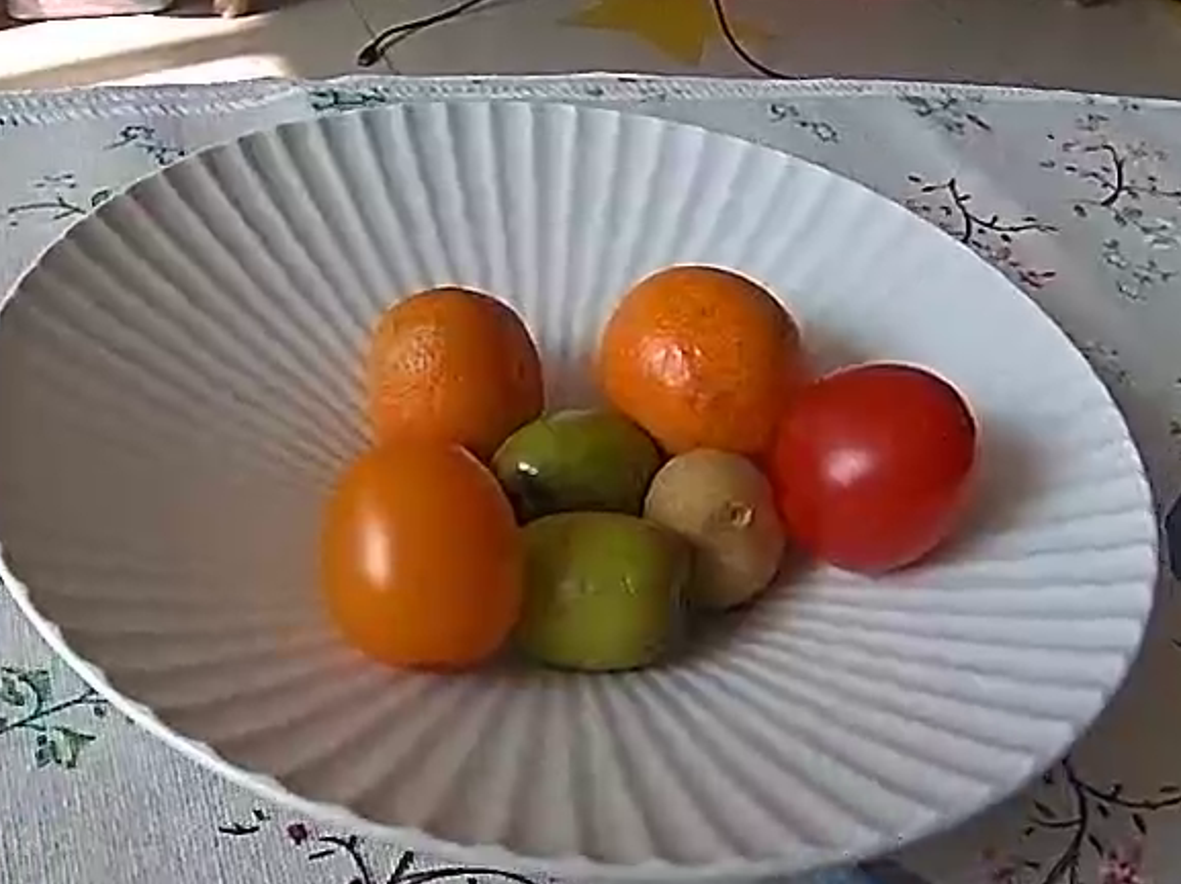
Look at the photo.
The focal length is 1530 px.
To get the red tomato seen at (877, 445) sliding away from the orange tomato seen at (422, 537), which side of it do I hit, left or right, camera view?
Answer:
left
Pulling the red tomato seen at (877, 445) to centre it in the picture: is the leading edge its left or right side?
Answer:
left
